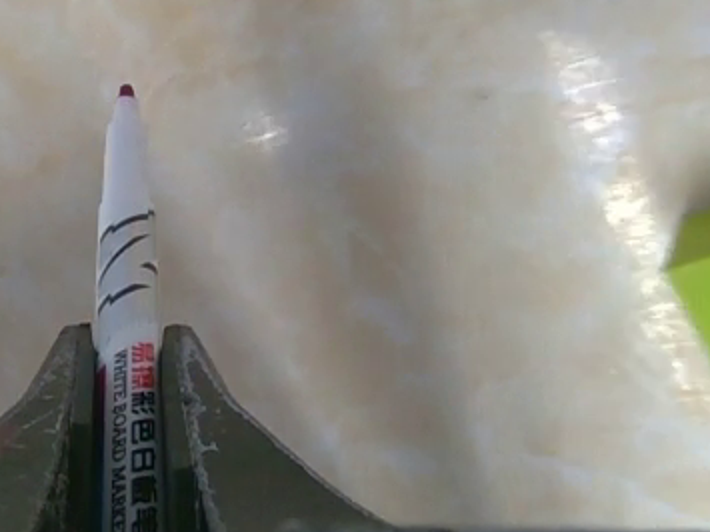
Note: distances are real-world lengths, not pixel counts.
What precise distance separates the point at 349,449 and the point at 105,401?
23.4 cm

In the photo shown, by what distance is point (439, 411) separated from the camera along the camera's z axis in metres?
0.303

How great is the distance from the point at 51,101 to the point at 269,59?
0.098 meters

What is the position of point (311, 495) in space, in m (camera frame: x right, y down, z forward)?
(-0.004, 0.020, 0.079)

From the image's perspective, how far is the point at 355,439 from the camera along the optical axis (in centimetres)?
32.3

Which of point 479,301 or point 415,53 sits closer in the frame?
point 415,53

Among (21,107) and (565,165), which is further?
(21,107)

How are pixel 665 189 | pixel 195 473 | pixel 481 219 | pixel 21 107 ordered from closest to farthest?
pixel 195 473 → pixel 665 189 → pixel 481 219 → pixel 21 107

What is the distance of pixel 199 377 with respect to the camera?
0.110 metres

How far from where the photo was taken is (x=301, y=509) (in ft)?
0.246

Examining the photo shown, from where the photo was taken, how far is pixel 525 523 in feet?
1.013

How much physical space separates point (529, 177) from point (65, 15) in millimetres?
167

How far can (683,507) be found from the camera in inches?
11.12

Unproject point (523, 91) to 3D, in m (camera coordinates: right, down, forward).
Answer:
(0.043, -0.047, 0.245)

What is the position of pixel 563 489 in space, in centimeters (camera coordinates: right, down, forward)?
(6.3, 7.0, 29.7)

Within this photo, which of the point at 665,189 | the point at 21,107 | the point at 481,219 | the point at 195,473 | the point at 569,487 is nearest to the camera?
the point at 195,473

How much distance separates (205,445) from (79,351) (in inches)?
1.42

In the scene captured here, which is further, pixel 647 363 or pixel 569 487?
pixel 569 487

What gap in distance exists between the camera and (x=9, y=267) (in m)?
0.363

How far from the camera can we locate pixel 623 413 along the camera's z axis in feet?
0.908

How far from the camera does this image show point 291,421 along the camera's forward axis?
1.091 ft

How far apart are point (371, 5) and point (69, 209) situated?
0.153 metres

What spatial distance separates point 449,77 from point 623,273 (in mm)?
71
